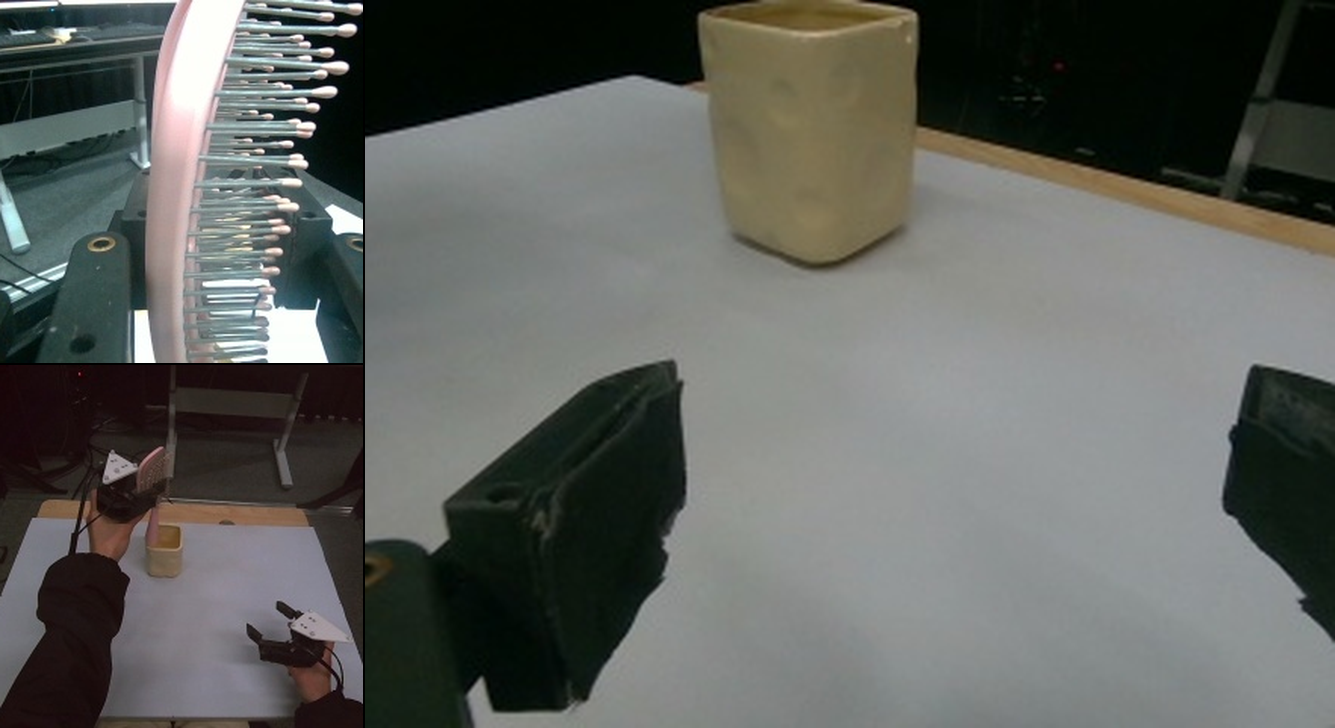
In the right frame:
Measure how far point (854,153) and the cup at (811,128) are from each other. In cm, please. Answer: roughly 2.6 centimetres
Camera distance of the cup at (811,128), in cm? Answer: roughly 28.9 centimetres
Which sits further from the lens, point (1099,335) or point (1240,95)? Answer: point (1240,95)
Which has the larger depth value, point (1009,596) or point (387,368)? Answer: point (387,368)
